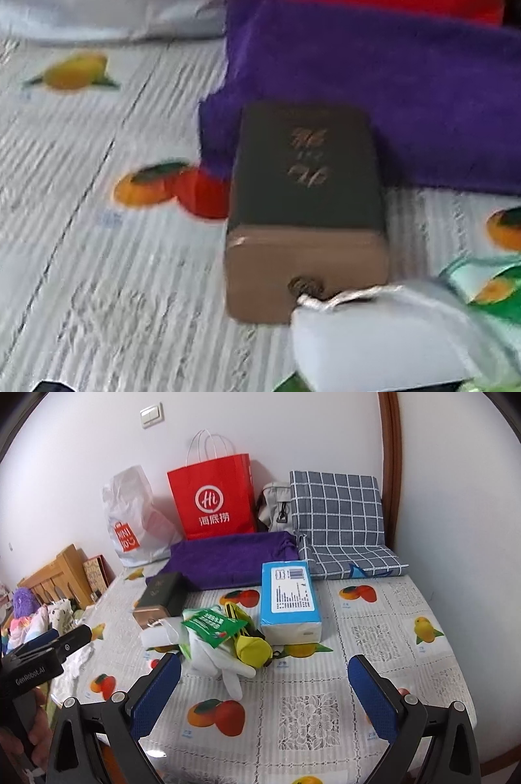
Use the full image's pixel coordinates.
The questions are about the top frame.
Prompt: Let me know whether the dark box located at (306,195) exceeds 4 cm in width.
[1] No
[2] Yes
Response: [2] Yes

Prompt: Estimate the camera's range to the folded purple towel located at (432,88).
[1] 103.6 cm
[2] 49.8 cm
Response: [2] 49.8 cm

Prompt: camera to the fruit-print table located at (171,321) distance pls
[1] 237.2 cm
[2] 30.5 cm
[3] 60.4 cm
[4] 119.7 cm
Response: [2] 30.5 cm

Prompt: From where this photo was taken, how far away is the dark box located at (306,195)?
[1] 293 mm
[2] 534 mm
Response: [1] 293 mm

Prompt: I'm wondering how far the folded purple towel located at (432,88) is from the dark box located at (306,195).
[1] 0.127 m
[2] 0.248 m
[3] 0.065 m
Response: [2] 0.248 m

